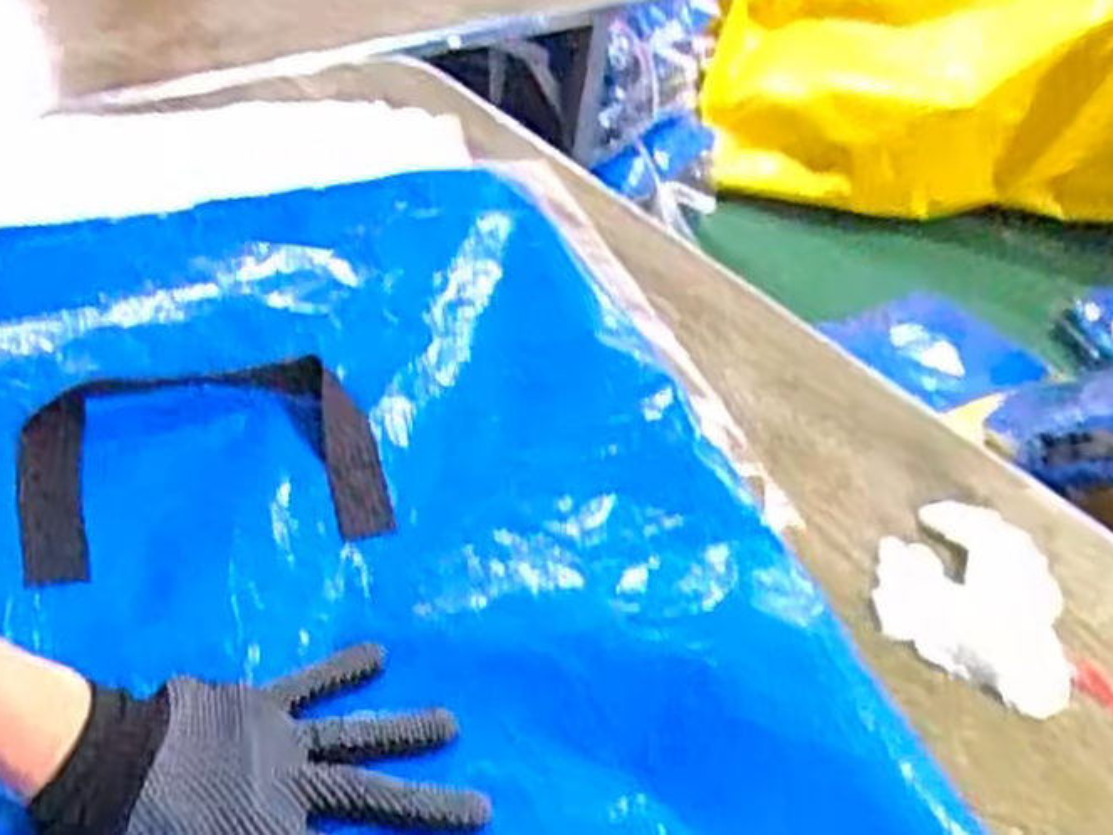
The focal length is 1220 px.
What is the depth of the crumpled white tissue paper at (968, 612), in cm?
62.2
